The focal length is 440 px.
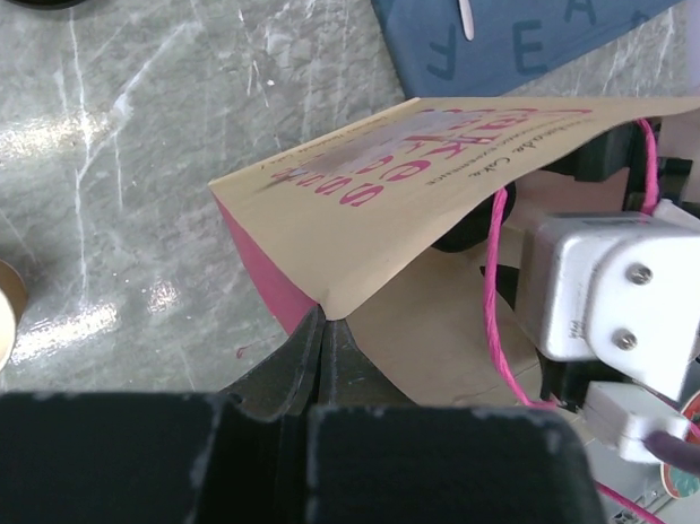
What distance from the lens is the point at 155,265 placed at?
0.371 m

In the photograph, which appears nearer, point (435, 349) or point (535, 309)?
point (535, 309)

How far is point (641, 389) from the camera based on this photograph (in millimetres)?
130

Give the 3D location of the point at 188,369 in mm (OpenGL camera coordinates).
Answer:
(-147, -98, -398)

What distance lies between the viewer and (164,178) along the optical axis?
1.189 feet

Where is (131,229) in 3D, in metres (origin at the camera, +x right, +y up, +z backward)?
(-0.179, 0.026, -0.359)

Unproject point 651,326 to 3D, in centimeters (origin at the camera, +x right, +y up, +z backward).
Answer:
(8.5, -1.8, -12.4)

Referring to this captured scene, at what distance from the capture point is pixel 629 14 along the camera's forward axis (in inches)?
21.45

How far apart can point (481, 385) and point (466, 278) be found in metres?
0.099

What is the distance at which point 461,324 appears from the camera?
1.042 ft

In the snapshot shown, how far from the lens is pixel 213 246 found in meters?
0.388

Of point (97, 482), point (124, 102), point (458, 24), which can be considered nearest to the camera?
point (97, 482)

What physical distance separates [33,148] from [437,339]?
32.6cm

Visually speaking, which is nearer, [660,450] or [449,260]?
[660,450]

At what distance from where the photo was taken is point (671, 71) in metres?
0.602

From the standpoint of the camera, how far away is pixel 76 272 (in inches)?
13.66

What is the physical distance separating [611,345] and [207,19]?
0.369 metres

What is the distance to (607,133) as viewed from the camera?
0.539 ft

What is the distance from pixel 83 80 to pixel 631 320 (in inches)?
14.85

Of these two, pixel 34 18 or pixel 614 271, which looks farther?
pixel 34 18

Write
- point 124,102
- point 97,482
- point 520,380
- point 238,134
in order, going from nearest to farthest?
point 97,482
point 520,380
point 124,102
point 238,134

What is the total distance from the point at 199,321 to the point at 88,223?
121 millimetres

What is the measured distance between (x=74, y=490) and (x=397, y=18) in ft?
1.494
